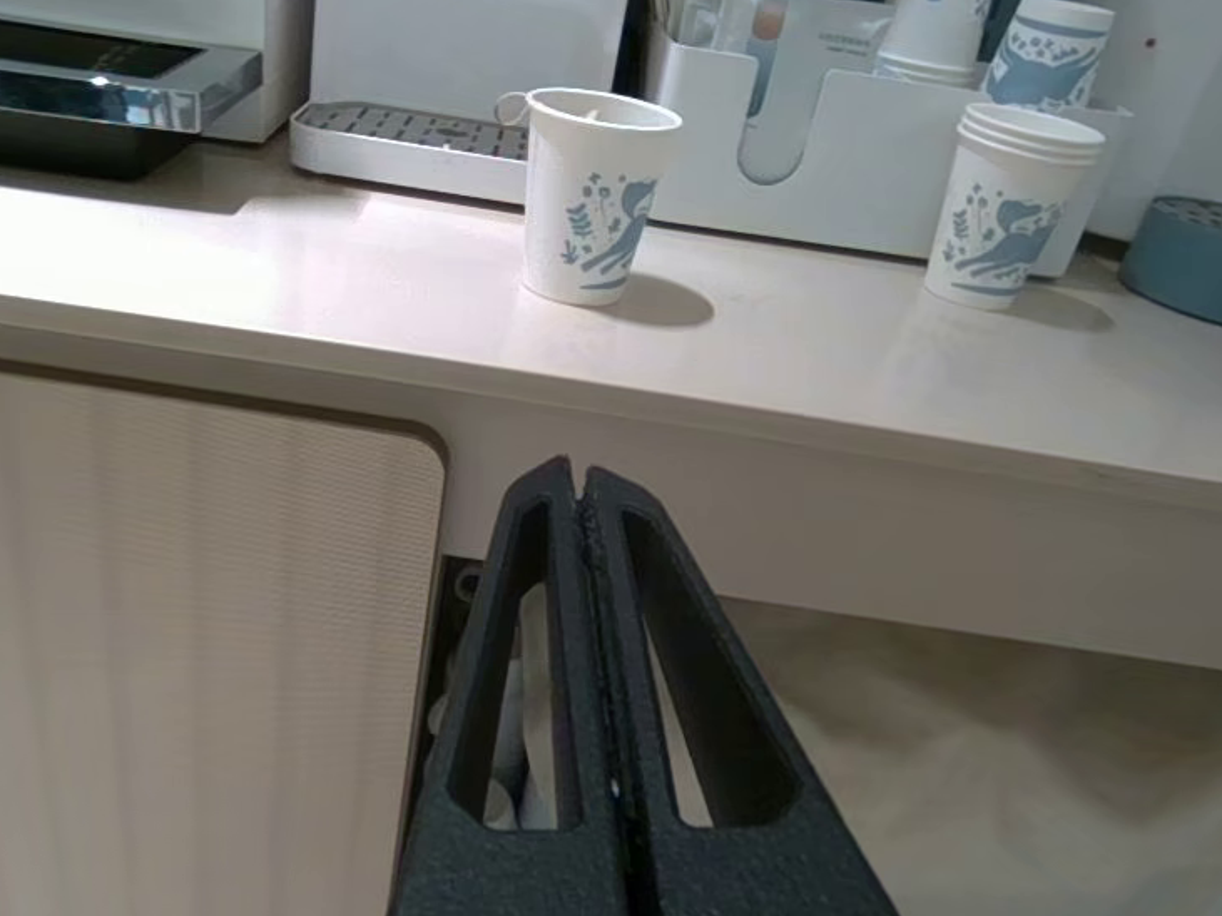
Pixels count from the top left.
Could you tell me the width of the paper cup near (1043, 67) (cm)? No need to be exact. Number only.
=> 6
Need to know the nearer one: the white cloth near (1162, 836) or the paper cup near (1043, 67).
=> paper cup
